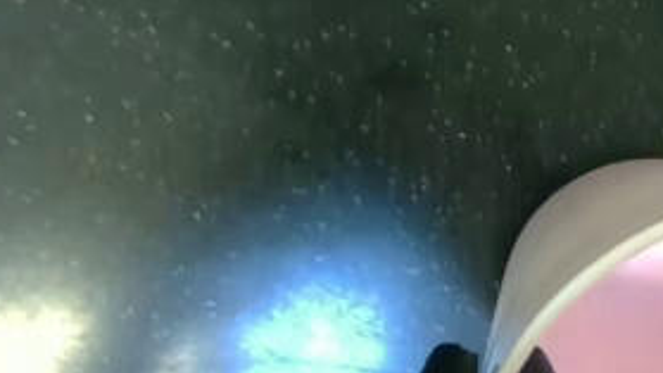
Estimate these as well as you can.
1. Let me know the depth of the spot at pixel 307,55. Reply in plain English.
Maybe 13.9 cm.
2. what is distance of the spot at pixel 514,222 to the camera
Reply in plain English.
Approximately 15.0 cm.
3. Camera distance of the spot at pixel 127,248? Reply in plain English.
14.3 cm from the camera.
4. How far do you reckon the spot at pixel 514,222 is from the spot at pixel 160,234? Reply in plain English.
About 6.7 cm apart.
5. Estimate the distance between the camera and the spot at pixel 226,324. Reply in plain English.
It's about 14.9 cm away.
